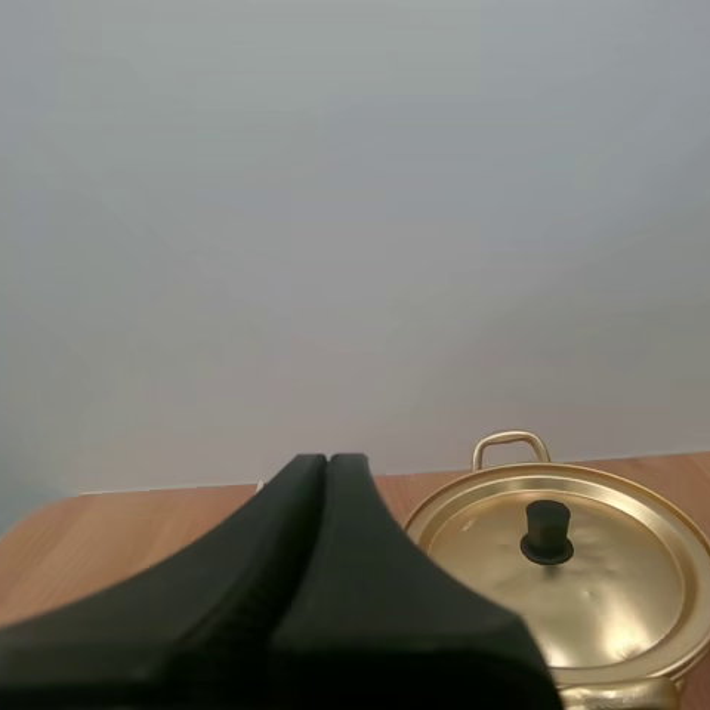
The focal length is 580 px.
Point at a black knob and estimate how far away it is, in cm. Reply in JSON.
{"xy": [545, 546], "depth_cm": 30.1}
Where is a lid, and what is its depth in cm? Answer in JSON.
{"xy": [614, 580], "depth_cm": 28.9}
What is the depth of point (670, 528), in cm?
32.3
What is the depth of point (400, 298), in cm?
47.5
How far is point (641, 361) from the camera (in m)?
0.492
